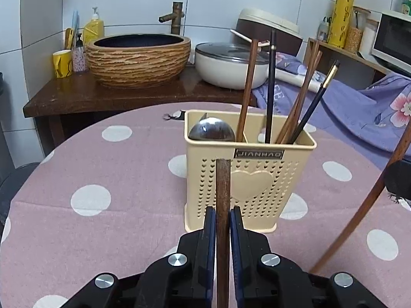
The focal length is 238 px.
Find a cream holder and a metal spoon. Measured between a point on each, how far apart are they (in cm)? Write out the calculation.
Cream holder: at (249, 181), depth ≈ 26.3 cm
Metal spoon: at (212, 133), depth ≈ 23.2 cm
Difference in the image plane ≈ 6.5 cm
Depth difference = 26.3 - 23.2 = 3.1 cm
Total distance = sqrt(difference in the image plane^2 + depth difference^2) = sqrt(6.5^2 + 3.1^2) = 7.2 cm
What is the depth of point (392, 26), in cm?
73.3
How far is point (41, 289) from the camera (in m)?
0.193
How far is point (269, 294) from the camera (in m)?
0.066
